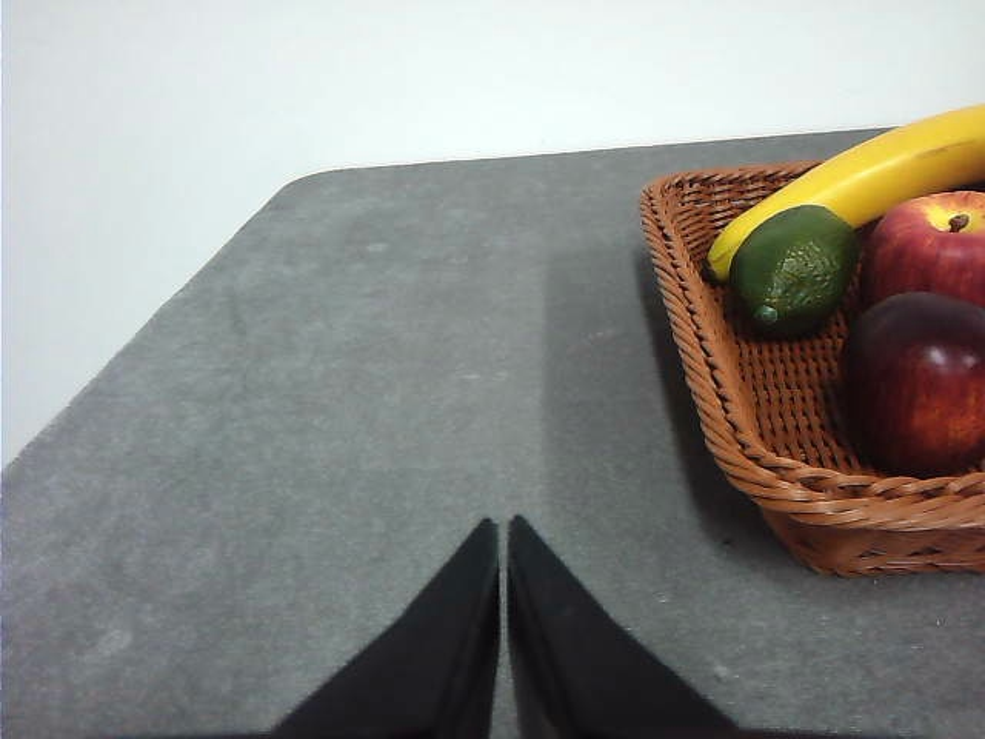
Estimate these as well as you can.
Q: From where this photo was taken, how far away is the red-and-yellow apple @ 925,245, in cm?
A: 30 cm
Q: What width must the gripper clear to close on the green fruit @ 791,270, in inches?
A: 3 in
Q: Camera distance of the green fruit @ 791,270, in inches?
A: 13 in
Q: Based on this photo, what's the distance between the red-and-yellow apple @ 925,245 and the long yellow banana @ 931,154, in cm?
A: 10 cm
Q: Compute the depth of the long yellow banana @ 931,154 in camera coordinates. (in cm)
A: 37 cm
